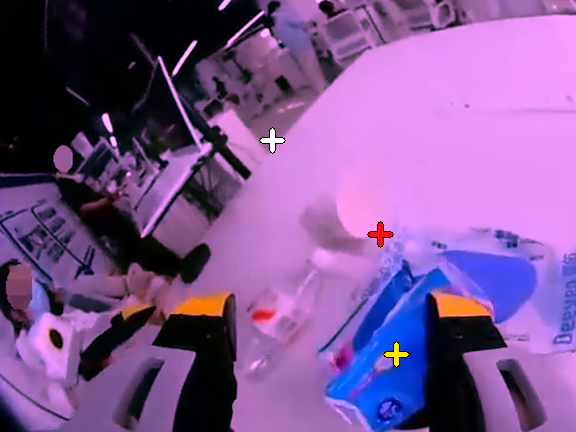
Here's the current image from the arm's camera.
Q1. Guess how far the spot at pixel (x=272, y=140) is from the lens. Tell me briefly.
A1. About 318.5 centimeters from the camera.

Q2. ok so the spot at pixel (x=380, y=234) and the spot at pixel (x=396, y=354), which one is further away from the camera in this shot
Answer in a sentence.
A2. The spot at pixel (x=380, y=234) is further.

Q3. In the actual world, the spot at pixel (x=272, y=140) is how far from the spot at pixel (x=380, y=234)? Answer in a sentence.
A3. It's about 307.5 centimeters.

